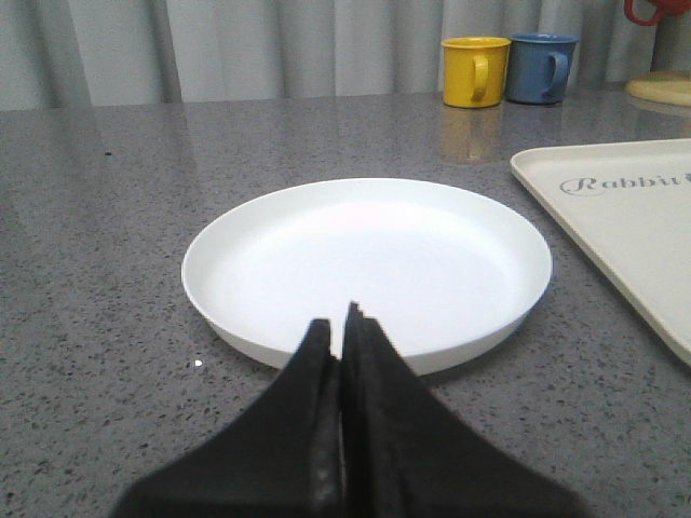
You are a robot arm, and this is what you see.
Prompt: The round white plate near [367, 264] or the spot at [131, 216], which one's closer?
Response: The round white plate near [367, 264]

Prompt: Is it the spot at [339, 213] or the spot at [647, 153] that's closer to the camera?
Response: The spot at [339, 213]

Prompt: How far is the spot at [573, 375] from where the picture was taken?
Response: Around 20.7 cm

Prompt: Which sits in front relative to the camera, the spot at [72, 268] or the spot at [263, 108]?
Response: The spot at [72, 268]

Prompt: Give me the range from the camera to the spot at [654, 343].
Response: Around 22.2 cm

